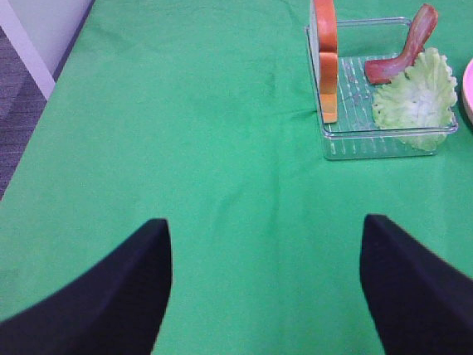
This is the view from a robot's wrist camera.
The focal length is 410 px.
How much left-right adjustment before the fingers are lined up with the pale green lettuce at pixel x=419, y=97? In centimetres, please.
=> 18.2 centimetres right, roughly.
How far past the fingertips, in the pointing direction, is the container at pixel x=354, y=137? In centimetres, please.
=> 27.5 centimetres more.
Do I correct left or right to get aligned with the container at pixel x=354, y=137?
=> I'm going with right.
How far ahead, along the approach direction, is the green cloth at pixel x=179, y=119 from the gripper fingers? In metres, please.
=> It's 0.367 metres.
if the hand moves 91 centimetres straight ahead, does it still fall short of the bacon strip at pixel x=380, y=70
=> no
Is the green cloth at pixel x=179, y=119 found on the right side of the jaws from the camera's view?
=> no
